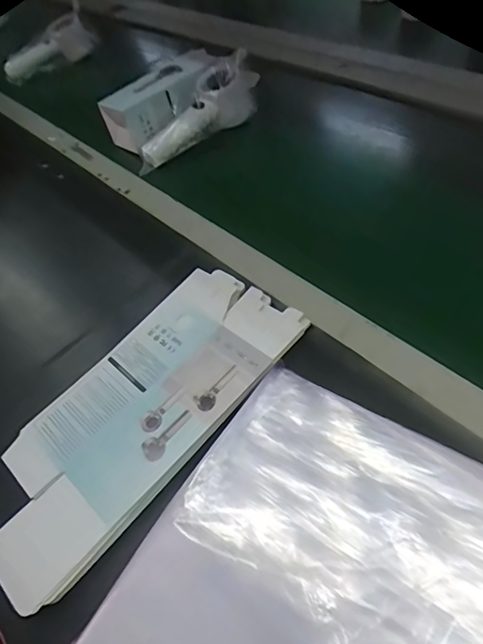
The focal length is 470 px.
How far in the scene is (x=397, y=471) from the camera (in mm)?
298

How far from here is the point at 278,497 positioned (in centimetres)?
28.9

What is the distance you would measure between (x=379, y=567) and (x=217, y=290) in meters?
0.248

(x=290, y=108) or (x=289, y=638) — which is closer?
(x=289, y=638)

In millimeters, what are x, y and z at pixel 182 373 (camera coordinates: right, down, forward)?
(-47, 41, 373)

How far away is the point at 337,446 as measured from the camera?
315 millimetres

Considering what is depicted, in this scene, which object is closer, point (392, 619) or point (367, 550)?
point (392, 619)

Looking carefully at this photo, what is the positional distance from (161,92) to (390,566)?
57.6cm

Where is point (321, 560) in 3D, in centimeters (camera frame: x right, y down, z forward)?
(4.4, 13.1, 25.6)

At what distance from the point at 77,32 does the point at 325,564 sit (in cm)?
93.1

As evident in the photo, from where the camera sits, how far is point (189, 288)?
1.390 feet

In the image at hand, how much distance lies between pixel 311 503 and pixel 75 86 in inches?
32.99

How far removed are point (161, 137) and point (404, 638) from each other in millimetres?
554

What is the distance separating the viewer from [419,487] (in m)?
0.289

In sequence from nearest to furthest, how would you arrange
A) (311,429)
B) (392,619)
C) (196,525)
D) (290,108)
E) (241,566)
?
1. (392,619)
2. (241,566)
3. (196,525)
4. (311,429)
5. (290,108)

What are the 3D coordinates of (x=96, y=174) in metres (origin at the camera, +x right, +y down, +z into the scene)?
(-0.180, -0.183, 0.589)

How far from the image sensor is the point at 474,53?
0.687 meters

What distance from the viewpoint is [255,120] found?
61.4cm

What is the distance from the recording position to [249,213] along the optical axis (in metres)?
0.665

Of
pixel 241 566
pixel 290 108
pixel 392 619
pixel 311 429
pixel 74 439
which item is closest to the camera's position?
pixel 392 619

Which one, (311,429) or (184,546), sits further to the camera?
(311,429)

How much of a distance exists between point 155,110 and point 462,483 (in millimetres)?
535

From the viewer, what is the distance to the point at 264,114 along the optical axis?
2.027 ft
